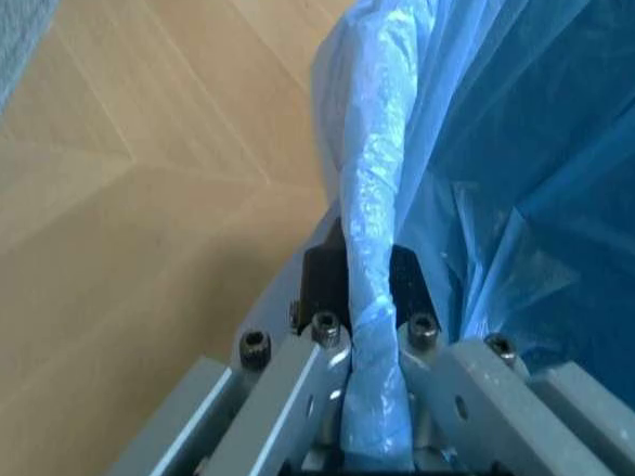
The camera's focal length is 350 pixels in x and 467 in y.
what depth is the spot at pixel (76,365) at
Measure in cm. 41.0 cm
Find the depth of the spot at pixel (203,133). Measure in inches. 21.8 in
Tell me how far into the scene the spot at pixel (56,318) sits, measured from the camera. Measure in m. 0.426 m
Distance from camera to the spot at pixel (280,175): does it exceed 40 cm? yes
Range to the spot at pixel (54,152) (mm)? 506 mm
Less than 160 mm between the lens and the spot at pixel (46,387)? no
